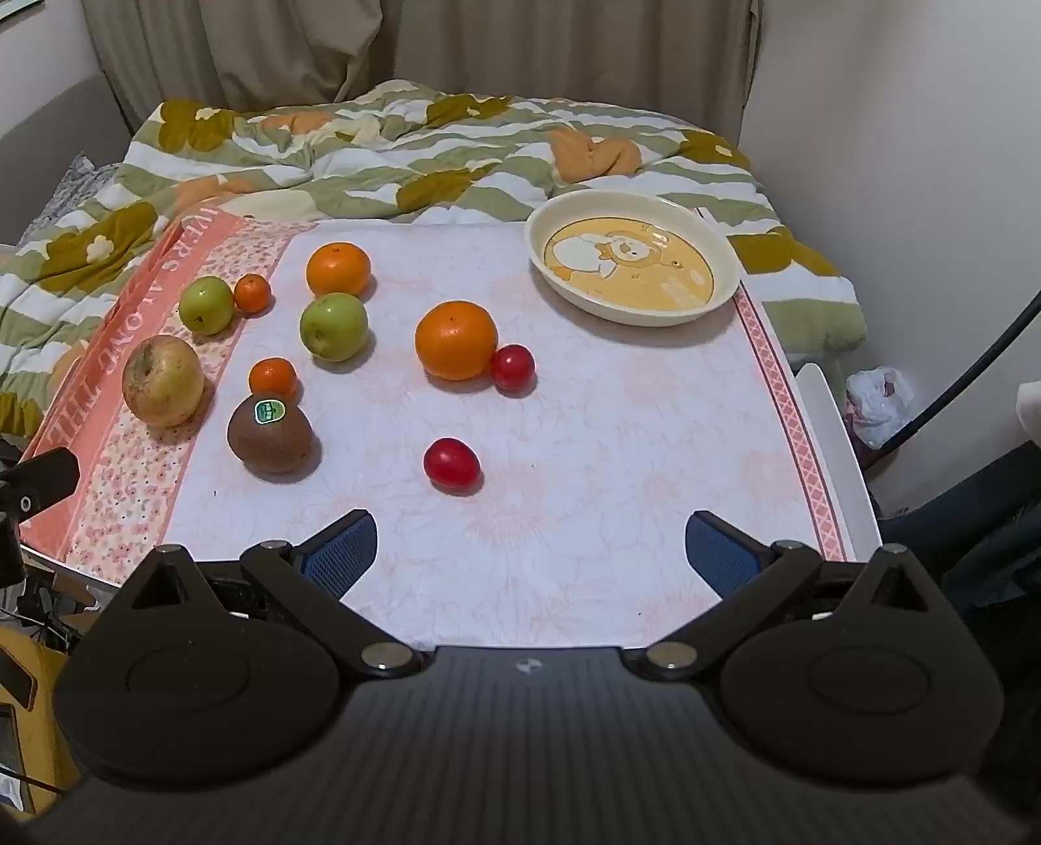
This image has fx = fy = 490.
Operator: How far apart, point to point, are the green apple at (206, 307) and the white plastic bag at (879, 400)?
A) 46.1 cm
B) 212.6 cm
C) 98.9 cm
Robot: C) 98.9 cm
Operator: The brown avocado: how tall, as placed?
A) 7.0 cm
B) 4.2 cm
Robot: B) 4.2 cm
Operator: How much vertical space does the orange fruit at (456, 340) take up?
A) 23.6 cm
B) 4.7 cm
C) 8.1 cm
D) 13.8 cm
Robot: B) 4.7 cm
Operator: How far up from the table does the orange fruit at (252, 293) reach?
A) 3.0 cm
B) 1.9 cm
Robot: A) 3.0 cm
